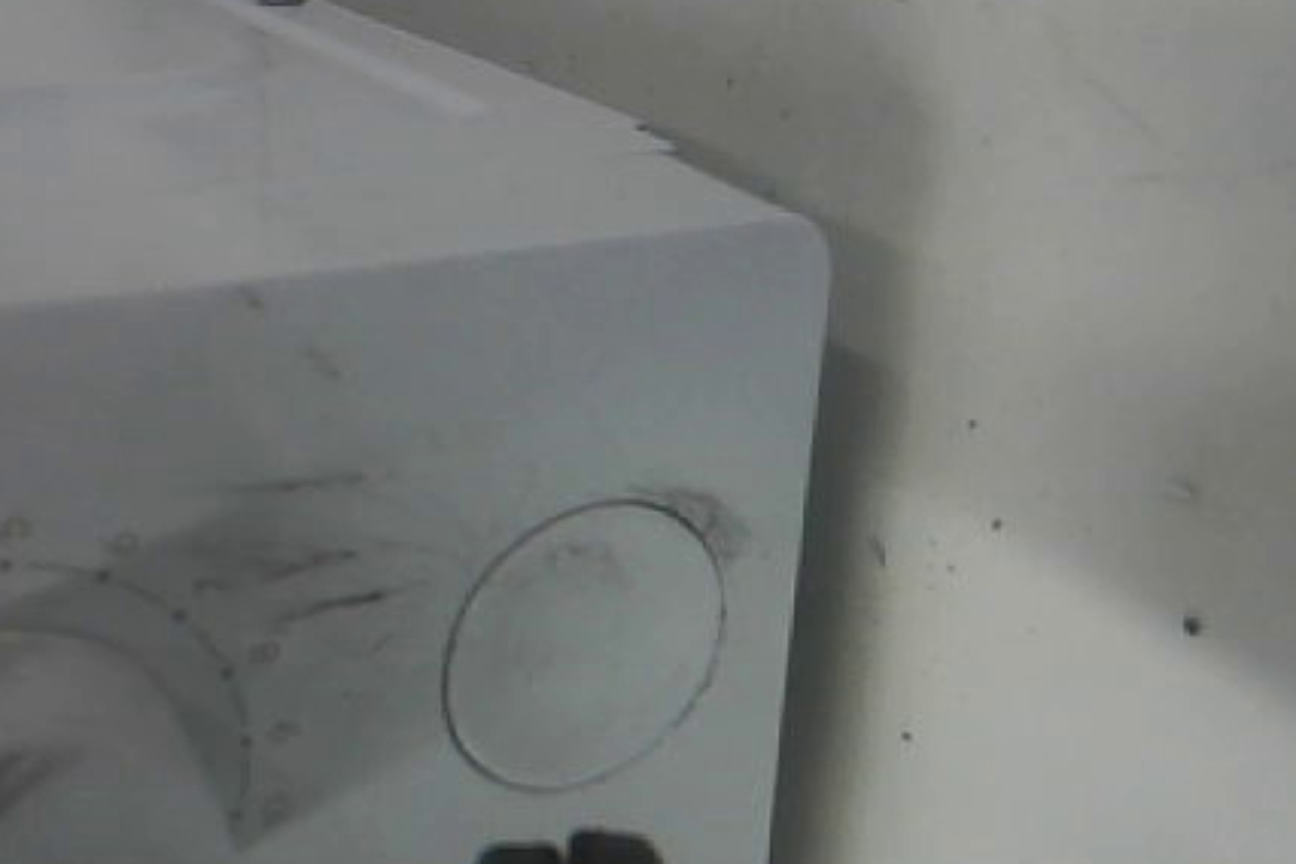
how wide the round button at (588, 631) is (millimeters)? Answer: 35 mm.
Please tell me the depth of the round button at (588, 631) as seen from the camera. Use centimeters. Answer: 16.6 cm.
